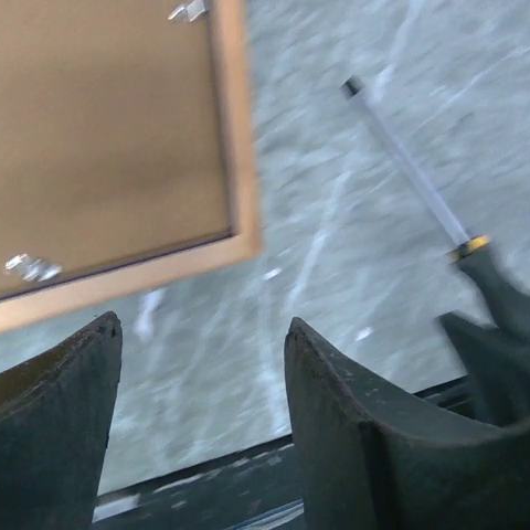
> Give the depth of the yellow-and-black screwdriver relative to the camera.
20.6cm
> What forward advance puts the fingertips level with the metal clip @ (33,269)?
6.4cm
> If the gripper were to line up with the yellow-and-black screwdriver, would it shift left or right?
right
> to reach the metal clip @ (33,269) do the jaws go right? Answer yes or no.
no
